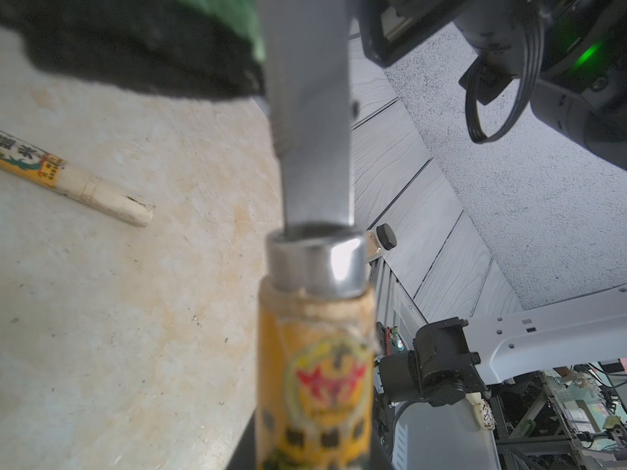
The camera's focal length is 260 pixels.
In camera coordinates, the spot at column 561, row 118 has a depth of 7.8 inches.
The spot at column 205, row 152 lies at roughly 13.7 inches from the camera.
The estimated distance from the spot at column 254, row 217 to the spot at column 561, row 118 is 12.3 inches.
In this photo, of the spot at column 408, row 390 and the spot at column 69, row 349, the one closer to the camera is the spot at column 69, row 349.
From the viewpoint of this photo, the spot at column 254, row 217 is 14.4 inches away.
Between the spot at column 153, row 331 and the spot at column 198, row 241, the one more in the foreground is the spot at column 153, row 331.
